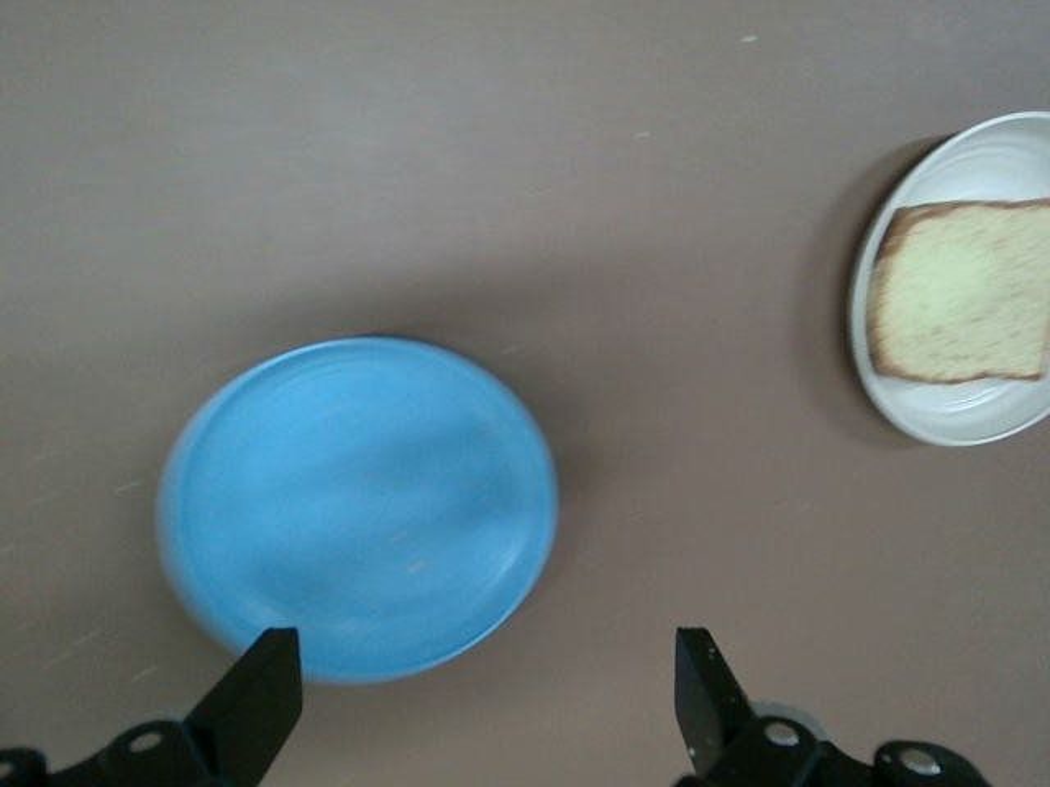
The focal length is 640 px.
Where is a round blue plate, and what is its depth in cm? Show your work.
Pixel: (358, 509)
Edges: (156, 510), (556, 510)
Apparent span = 556 - 156 = 400 px
Actual span ≈ 21.9 cm
Distance = focal length * actual span / apparent span = 640 * 21.9 / 400 = 35.0 cm
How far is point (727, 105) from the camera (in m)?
0.344
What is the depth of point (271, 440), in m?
0.331
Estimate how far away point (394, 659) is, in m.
0.374
